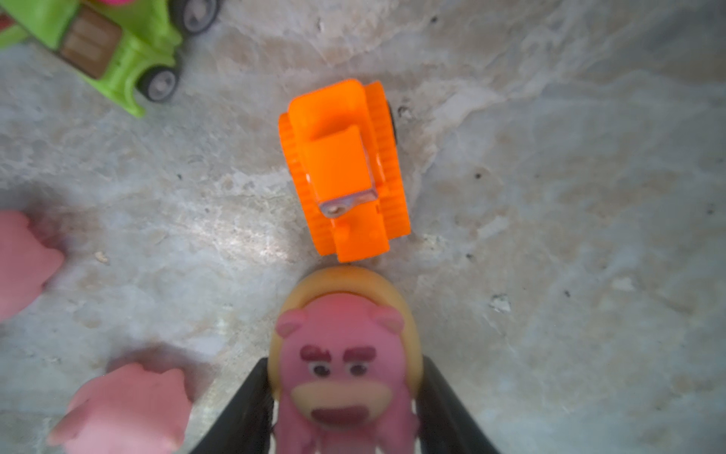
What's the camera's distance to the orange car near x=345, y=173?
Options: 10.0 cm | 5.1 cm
5.1 cm

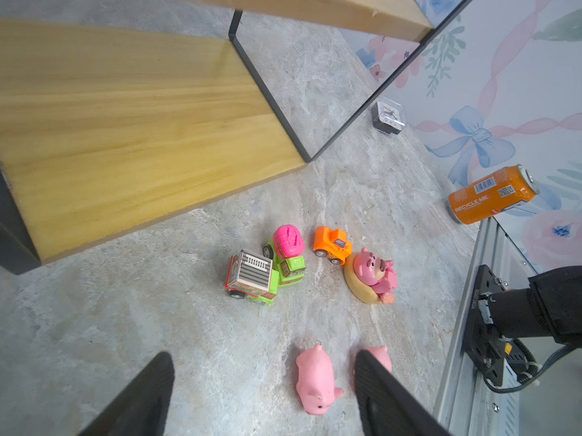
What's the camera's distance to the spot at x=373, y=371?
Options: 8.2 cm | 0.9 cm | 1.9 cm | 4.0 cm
8.2 cm

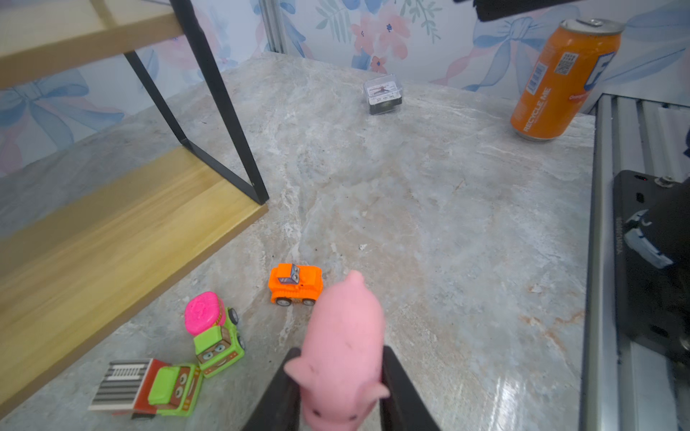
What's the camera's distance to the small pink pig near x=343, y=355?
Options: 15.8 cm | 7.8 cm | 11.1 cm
7.8 cm

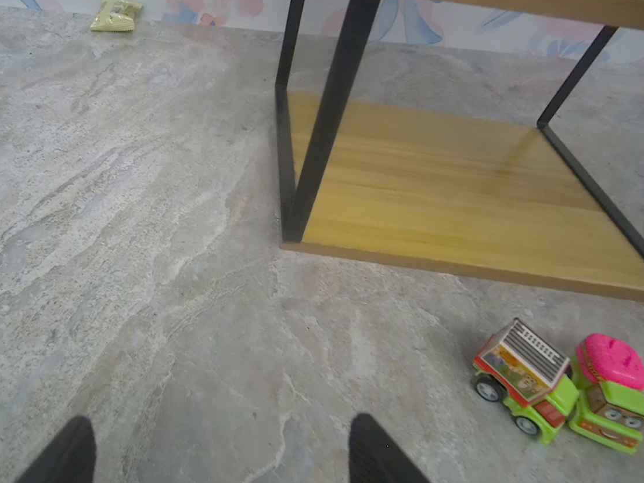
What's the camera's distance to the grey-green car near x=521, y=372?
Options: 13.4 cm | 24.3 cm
24.3 cm

